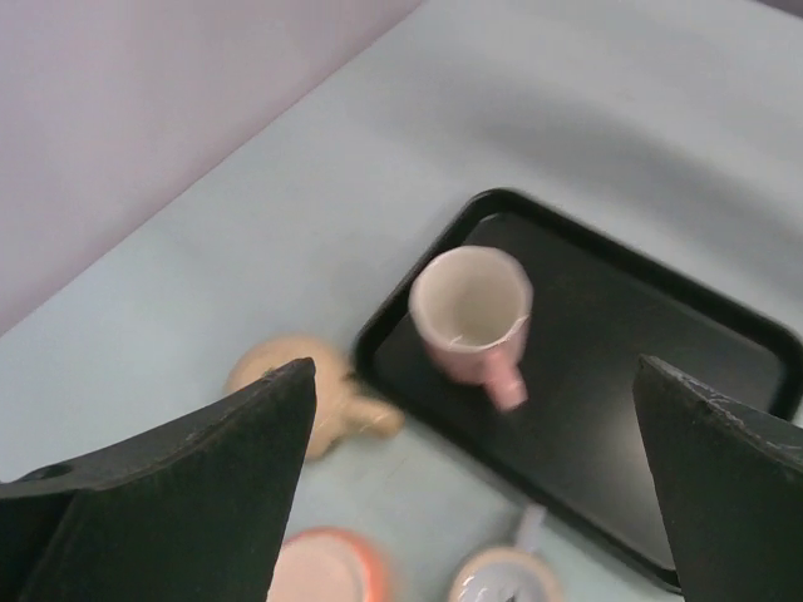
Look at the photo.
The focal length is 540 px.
distance camera the mug seen at (469,294)
(A) 282 mm (B) 423 mm (C) 634 mm (D) 952 mm
-> (B)
Compute the distance along the gripper's forward axis from the finger tips to the tray seen at (617,310).
(A) 235 mm (B) 141 mm (C) 658 mm (D) 394 mm
-> (A)
how far is the mug seen at (469,294) off the gripper centerline, left or right? A rough figure will do.
-> 6 mm to the left
